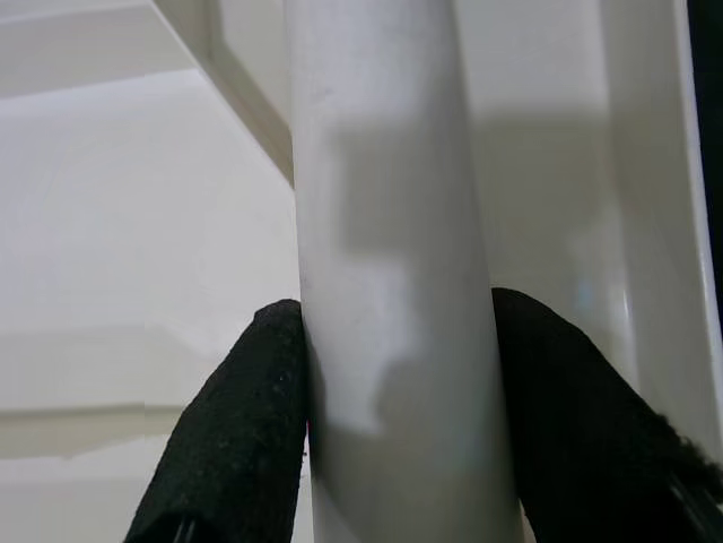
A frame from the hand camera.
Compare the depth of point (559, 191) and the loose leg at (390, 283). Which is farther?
Point (559, 191) sits farther back.
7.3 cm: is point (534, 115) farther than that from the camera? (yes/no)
yes
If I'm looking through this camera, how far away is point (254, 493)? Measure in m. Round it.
About 0.06 m.
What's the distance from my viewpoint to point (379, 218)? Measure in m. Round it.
The depth is 0.08 m.
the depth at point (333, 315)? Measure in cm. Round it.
The depth is 8 cm.
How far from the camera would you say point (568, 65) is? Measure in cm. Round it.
Close to 14 cm.
